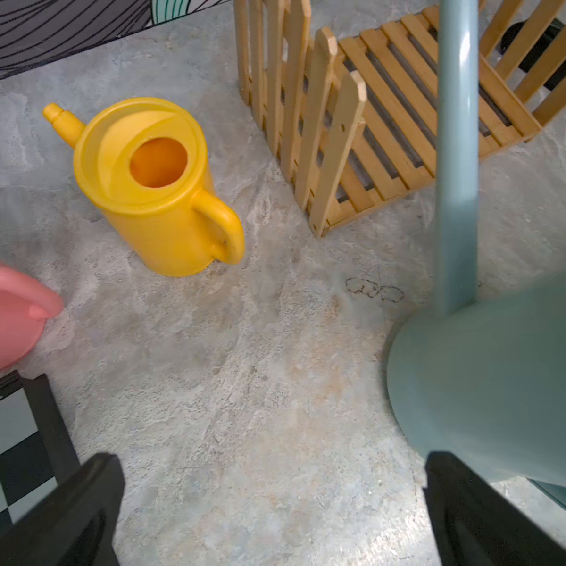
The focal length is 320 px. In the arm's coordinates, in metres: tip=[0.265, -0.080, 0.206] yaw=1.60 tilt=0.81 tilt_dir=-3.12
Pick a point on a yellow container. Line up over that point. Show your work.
Yellow container: pixel (140, 152)
Where the gripper would land: (271, 428)
Gap right in the picture ≈ -0.096 m
Gap up in the picture ≈ 0.181 m
Picture right, in the arm's axes = (cos(yaw), sin(yaw)) = (cos(1.60), sin(1.60)) = (-0.029, 1.000)
Picture up, in the arm's axes = (-sin(yaw), cos(yaw)) = (-1.000, -0.029)
Move = gap right × picture right + gap up × picture up = -0.096 × (-0.029, 1.000) + 0.181 × (-1.000, -0.029) = (-0.178, -0.101) m
New position = tip + move = (0.265, -0.080) + (-0.178, -0.101) = (0.087, -0.181) m
Length of the move = √((-0.178)² + (-0.101)²) = 0.205 m
Lined up already (within 0.02 m)? 0.205 ≥ 0.02, so no
